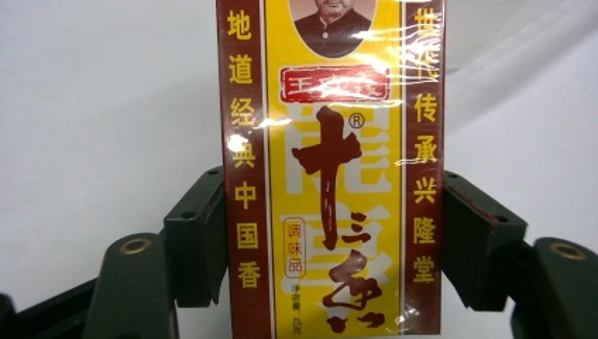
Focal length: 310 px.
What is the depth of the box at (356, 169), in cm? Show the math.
Actual span ≈ 5.5 cm
Edges: (224, 169), (442, 169)
Span in the image = 442 - 224 = 218 px
Distance = focal length × actual span / span in the image = 310 × 5.5 / 218 = 7.8 cm
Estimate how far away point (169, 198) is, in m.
0.143
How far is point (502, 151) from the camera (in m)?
0.163
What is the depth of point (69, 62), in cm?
17.6
